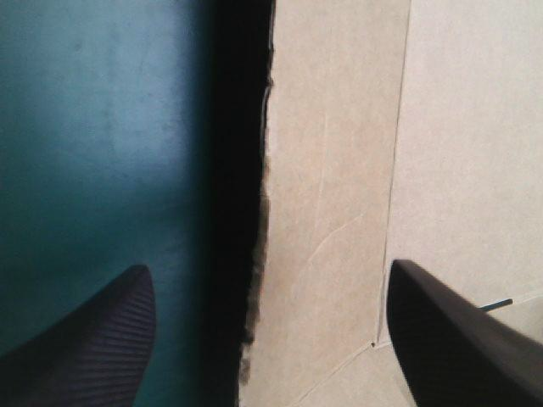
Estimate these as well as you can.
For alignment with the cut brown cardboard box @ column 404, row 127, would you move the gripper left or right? Right.
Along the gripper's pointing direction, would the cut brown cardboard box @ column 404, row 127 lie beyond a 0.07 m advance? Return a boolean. True
